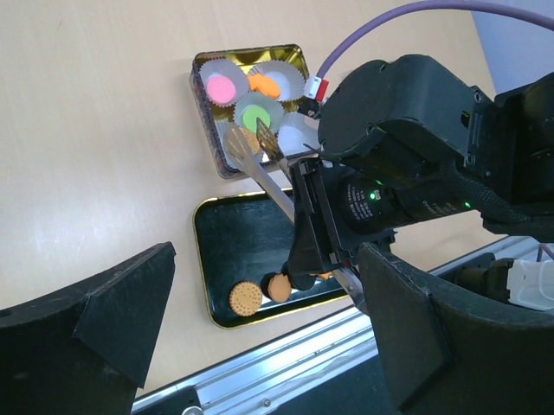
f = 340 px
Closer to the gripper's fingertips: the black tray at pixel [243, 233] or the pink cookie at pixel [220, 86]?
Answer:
The black tray.
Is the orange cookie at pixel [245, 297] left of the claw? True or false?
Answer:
True.
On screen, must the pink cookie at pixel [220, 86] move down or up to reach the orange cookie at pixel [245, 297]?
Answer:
Down.
